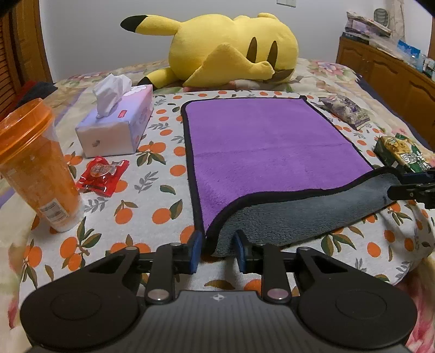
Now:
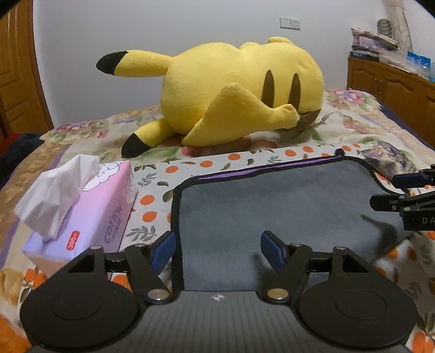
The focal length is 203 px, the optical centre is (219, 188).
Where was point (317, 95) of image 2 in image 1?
[291, 58]
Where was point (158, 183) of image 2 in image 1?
[168, 104]
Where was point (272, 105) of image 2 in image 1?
[254, 61]
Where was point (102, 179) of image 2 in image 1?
[136, 91]
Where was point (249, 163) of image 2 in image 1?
[232, 96]
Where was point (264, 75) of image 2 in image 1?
[250, 40]
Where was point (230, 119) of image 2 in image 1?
[222, 67]
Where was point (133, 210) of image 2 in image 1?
[151, 116]
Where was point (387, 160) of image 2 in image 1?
[338, 104]
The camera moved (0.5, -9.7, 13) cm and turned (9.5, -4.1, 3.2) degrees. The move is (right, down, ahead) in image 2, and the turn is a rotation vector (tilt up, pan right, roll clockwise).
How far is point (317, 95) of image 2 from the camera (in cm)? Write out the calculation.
Match in image 1: (291, 58)
Lens distortion: too large to triangulate
Depth ≈ 38.2 cm
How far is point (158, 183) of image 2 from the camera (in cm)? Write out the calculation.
Match in image 1: (168, 104)
Lens distortion: too large to triangulate
Depth ≈ 29.2 cm
